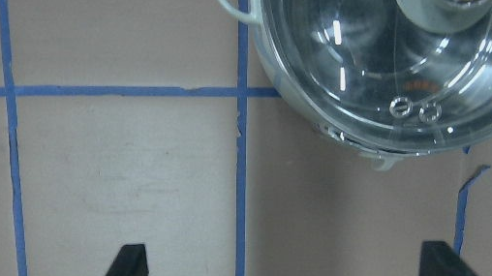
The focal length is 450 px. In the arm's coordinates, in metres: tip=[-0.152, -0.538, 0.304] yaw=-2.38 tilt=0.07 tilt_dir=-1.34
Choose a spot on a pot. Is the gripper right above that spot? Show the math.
Pot: at (398, 108)
Going straight down, the gripper lands at: (258, 137)
Gap right in the picture ≈ 0.102 m
Gap up in the picture ≈ 0.037 m
Picture right, in the arm's axes = (cos(yaw), sin(yaw)) = (cos(-2.38), sin(-2.38)) = (-0.724, -0.690)
Picture up, in the arm's axes = (-sin(yaw), cos(yaw)) = (0.690, -0.724)
Move = gap right × picture right + gap up × picture up = 0.102 × (-0.724, -0.690) + 0.037 × (0.690, -0.724) = (-0.048, -0.097) m
Target = tip + move = (-0.152, -0.538) + (-0.048, -0.097) = (-0.200, -0.635) m
Length of the move = √((-0.048)² + (-0.097)²) = 0.108 m
Lined up (within 0.02 m)? 0.108 ≥ 0.02, so no
